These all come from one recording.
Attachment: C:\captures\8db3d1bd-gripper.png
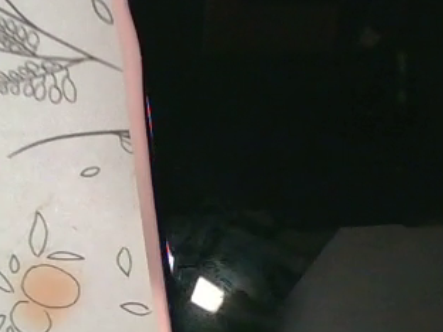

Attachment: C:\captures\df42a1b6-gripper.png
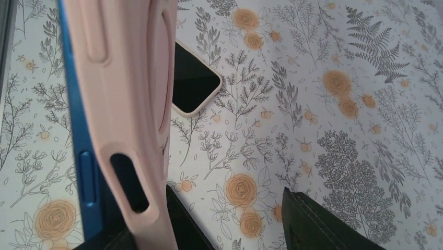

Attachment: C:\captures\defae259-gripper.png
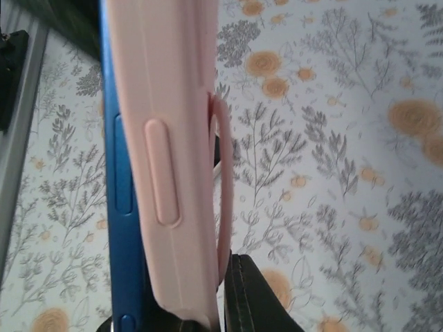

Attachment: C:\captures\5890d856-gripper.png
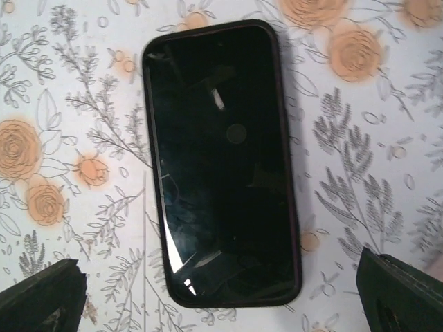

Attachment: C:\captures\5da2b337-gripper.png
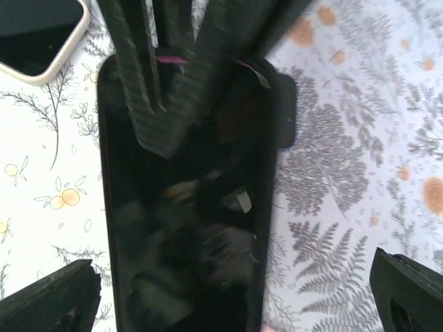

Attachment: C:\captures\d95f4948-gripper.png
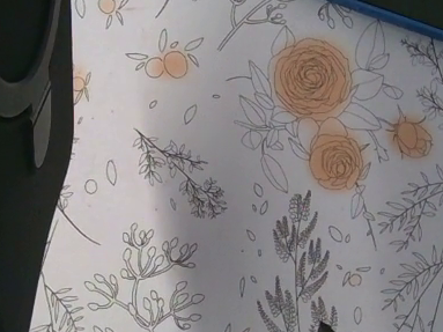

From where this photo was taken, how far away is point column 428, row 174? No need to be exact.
about 0.26 m
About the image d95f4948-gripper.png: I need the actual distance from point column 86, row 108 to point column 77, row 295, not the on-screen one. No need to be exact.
about 0.09 m
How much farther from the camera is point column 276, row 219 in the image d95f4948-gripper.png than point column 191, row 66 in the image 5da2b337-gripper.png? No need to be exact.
0.15 m
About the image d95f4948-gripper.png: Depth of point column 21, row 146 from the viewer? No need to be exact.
about 0.09 m
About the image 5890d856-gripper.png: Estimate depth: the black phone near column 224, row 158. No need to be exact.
about 0.16 m
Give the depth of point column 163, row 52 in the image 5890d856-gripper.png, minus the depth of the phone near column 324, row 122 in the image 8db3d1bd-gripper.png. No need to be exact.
0.05 m
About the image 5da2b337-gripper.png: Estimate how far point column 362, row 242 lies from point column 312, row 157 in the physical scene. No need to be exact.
about 0.10 m
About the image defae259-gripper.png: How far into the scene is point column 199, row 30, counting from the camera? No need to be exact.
about 0.05 m
